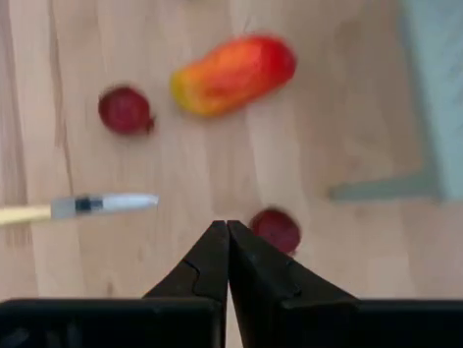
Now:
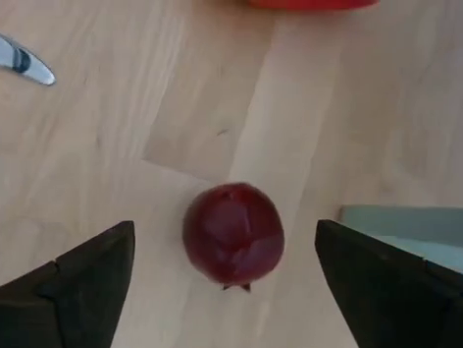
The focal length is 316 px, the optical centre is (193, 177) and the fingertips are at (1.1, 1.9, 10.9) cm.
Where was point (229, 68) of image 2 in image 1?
[233, 148]
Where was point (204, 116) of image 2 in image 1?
[234, 178]
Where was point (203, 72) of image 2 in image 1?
[223, 157]
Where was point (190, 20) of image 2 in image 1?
[204, 132]
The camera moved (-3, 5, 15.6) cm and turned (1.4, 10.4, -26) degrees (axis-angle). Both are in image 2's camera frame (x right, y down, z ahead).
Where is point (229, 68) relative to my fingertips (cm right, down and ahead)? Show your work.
Same point in image 1: (233, 148)
Lens distortion: small
With the camera's turn undone = (233, 148) rotated by (-1.4, -10.4, 26) degrees = (184, 163)
Shift in y = 163 - 68 = 95 px
Pixels from centre = 163 - 177 = -14 px
Depth = (focal length · move down - pixels from centre · move ahead) / shift = (316 · 5 - (-14) · 15.6) / 95 = (1580 - (-218.4)) / 95 = 1798.4 / 95 = 18.9 cm
Right of the camera = (x - centre x) · depth / focal length = (229 - 193) · 18.9 / 316 = 2.2 cm
Down from the camera = (y - centre y) · depth / focal length = (68 - 177) · 18.9 / 316 = -6.5 cm
From the fingertips = (right, down, depth) - fingertips = (2.2, -6.5, 18.9) - (1.1, 1.9, 10.9) = (1.1, -8.4, 8.0) cm
Is that point where the fingertips would close? no
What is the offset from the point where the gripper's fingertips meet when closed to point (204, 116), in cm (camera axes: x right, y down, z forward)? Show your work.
Same point in image 1: (234, 178)
Lens distortion: small
With the camera's turn undone = (234, 178) rotated by (-1.4, -10.4, 26) degrees = (172, 190)
Shift in y = 190 - 116 = 74 px
Pixels from centre = 190 - 177 = 13 px
Depth = (focal length · move down - pixels from centre · move ahead) / shift = (316 · 5 - 13 · 15.6) / 74 = (1580 - 202.8) / 74 = 1377.2 / 74 = 18.6 cm
Right of the camera = (x - centre x) · depth / focal length = (204 - 193) · 18.6 / 316 = 0.6 cm
Down from the camera = (y - centre y) · depth / focal length = (116 - 177) · 18.6 / 316 = -3.6 cm
From the fingertips = (right, down, depth) - fingertips = (0.6, -3.6, 18.6) - (1.1, 1.9, 10.9) = (-0.5, -5.5, 7.7) cm
Is that point where the fingertips would close? no
